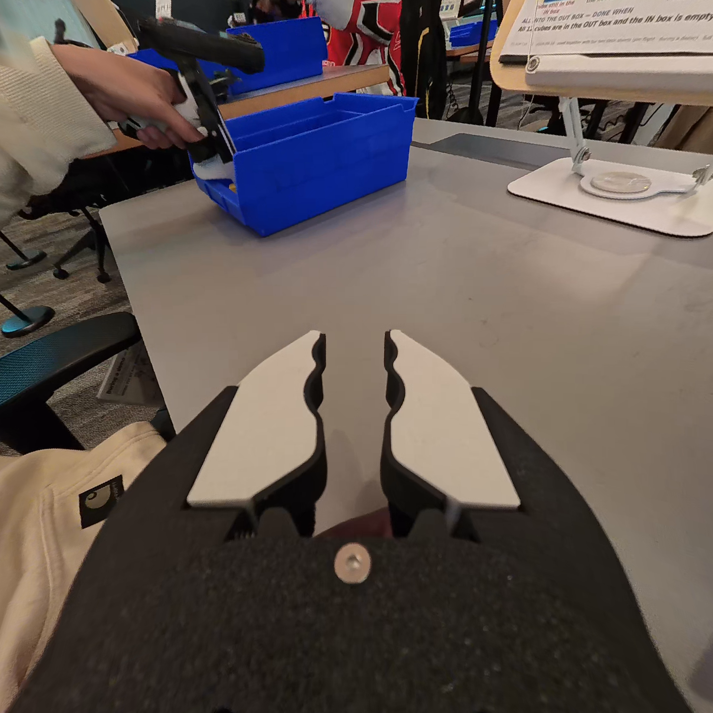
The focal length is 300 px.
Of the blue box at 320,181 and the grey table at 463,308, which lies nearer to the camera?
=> grey table
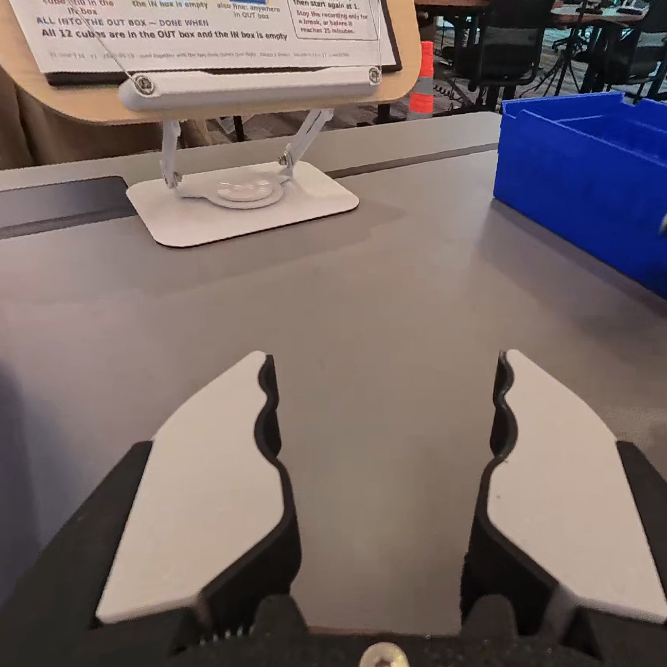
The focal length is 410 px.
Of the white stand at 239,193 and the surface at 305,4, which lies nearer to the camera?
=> surface at 305,4
